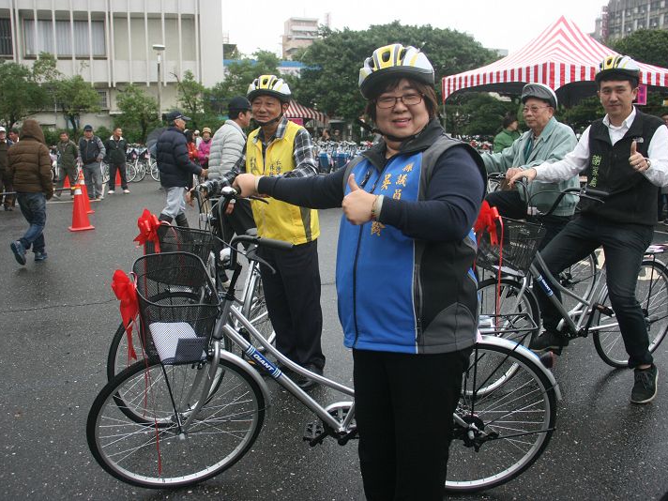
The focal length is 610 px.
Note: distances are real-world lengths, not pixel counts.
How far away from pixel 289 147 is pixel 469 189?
2284mm

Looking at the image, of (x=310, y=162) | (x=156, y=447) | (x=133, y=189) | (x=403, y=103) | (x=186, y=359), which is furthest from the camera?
(x=133, y=189)

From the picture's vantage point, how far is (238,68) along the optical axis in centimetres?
3800

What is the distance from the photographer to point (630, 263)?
12.1ft

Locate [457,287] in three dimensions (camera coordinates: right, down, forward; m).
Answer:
(0.41, 0.12, 2.05)

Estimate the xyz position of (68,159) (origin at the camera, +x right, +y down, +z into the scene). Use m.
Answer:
(-6.83, -2.33, 15.64)

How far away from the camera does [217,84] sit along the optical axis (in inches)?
1454

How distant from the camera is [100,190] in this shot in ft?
50.6

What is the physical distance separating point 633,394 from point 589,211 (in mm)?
1176

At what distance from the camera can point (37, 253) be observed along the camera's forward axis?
8.11 metres

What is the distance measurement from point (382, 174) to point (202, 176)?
7041 mm

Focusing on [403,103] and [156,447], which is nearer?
[403,103]

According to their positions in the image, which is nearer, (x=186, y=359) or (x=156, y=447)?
(x=186, y=359)

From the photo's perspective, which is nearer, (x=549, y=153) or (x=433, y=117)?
(x=433, y=117)

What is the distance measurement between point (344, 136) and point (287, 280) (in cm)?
4378

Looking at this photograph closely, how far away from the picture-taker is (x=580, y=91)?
14.1m

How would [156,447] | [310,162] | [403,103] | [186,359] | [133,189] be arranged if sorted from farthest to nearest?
[133,189] > [310,162] > [156,447] > [186,359] > [403,103]

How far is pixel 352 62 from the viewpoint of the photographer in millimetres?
41016

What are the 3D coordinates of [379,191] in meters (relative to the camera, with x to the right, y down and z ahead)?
(0.16, -0.20, 2.09)

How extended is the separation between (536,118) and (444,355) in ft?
10.0

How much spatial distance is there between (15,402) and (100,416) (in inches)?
59.2

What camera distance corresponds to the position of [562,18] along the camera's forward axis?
13226mm

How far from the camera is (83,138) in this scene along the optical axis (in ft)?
49.6
